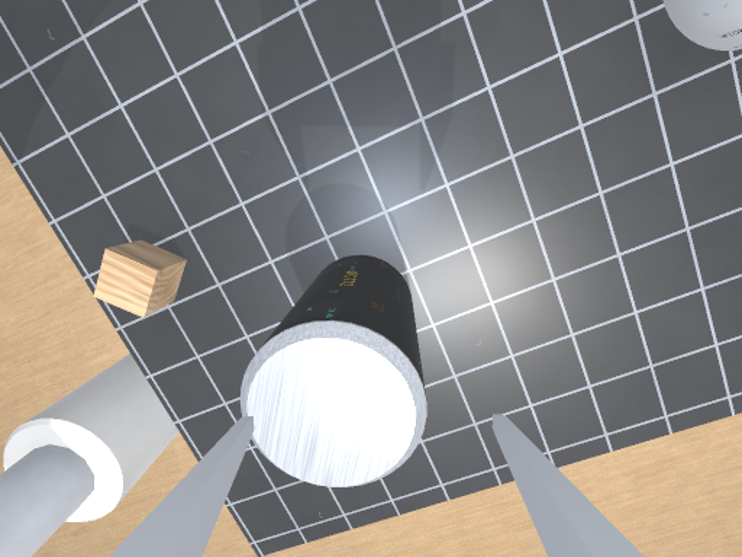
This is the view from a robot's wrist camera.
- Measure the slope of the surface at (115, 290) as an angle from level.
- 0 degrees
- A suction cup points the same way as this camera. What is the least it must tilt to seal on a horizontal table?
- 15 degrees
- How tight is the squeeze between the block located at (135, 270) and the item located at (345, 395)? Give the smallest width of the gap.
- 0.084m
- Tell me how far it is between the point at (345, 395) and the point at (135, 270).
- 0.162m
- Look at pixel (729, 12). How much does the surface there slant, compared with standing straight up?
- 4 degrees
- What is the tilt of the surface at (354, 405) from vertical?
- 90 degrees
